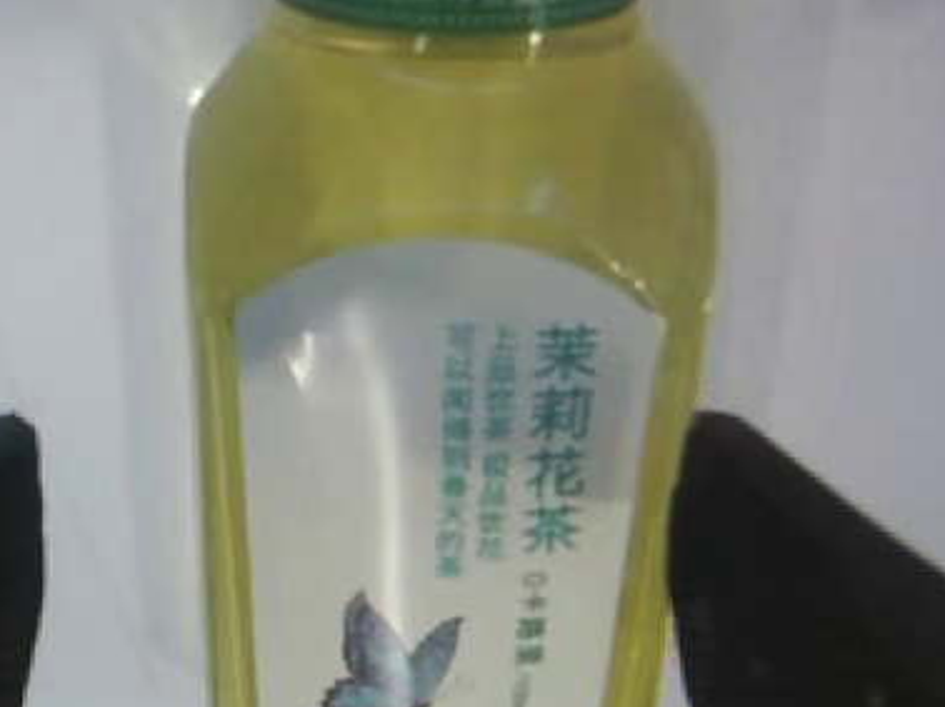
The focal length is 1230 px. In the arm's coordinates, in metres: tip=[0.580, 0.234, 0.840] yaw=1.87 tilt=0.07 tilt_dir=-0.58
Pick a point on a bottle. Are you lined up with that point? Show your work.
Bottle: pixel (448, 370)
Spot straight below the gripper: (363, 447)
Offset right in the image: about 0.008 m
Offset up in the image: about 0.010 m
Image right, in the arm's axes = (cos(yaw), sin(yaw)) = (cos(1.87), sin(1.87)) = (-0.295, 0.956)
Image up, in the arm's axes = (-sin(yaw), cos(yaw)) = (-0.956, -0.295)
Move = offset right * image right + offset up * image up = 0.008 * (-0.295, 0.956) + 0.010 * (-0.956, -0.295) = (-0.012, 0.005) m
New position = tip + move = (0.580, 0.234) + (-0.012, 0.005) = (0.568, 0.239) m
Distance to move = sqrt((-0.012)^2 + 0.005^2) = 0.013 m
Lined up (within 0.02 m)? 0.013 < 0.02, so yes
